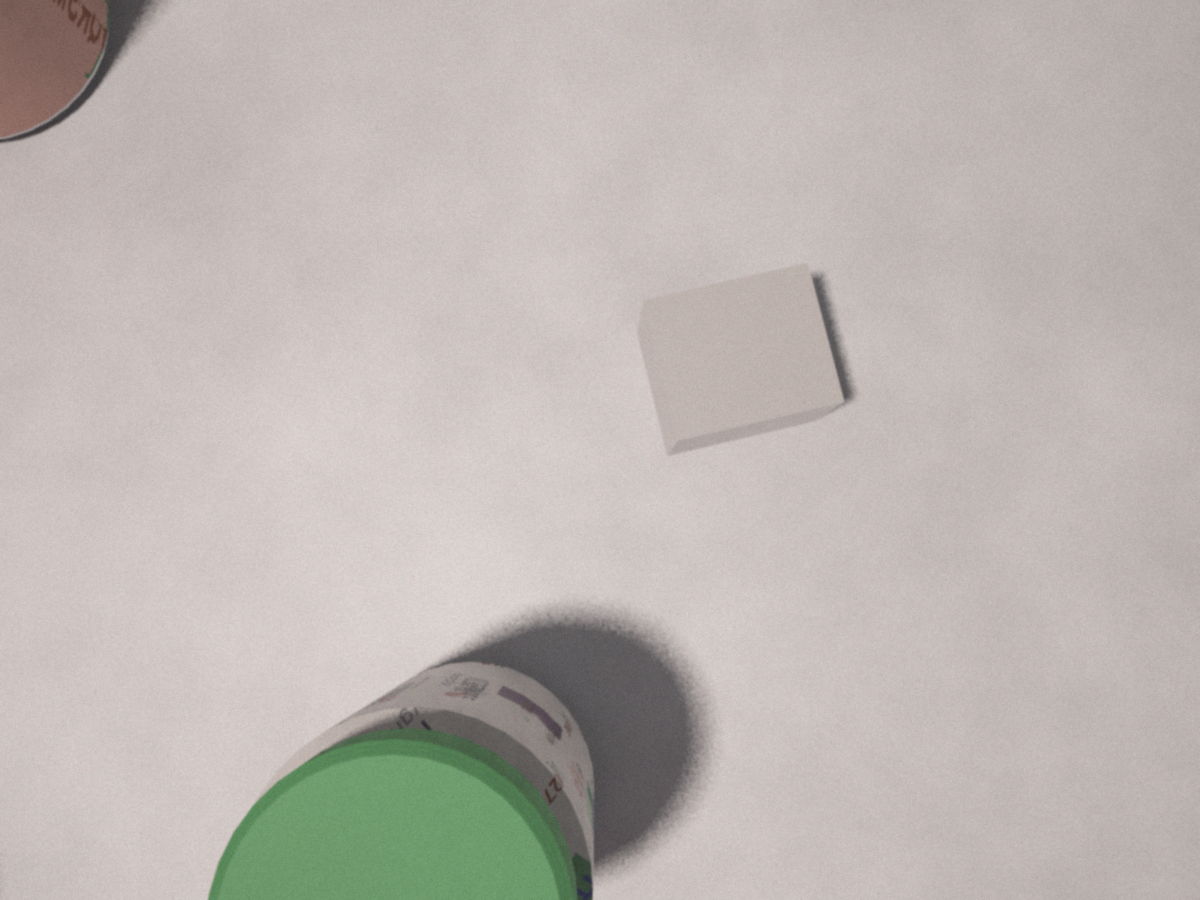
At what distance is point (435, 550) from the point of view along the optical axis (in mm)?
271

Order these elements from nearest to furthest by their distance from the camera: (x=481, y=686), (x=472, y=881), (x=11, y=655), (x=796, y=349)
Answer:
(x=472, y=881), (x=481, y=686), (x=796, y=349), (x=11, y=655)

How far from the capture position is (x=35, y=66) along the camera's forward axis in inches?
10.21

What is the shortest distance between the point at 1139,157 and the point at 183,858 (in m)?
0.304

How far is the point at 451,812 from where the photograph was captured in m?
0.159

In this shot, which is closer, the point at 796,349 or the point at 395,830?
the point at 395,830

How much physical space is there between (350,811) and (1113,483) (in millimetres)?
209

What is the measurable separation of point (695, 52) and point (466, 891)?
21.8 cm

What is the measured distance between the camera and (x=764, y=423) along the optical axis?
0.247 m

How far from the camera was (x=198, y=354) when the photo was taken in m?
0.276

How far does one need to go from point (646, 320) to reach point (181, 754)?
0.157 meters

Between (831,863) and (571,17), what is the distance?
22.9 centimetres

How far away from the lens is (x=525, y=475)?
0.273 m

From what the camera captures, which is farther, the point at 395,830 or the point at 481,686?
the point at 481,686

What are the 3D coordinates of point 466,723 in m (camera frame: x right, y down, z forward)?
(-0.022, 0.046, 0.179)

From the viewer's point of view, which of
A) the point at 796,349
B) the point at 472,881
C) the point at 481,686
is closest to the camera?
the point at 472,881

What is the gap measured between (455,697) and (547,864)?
0.149 feet

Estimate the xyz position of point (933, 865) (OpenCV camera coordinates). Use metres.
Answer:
(0.082, 0.103, 0.263)

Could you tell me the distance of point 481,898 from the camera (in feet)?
0.519

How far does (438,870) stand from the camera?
15.8cm

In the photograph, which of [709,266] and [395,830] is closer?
[395,830]

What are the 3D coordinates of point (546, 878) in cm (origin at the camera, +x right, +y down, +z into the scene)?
(-0.8, 6.4, 15.8)

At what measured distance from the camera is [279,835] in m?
0.159
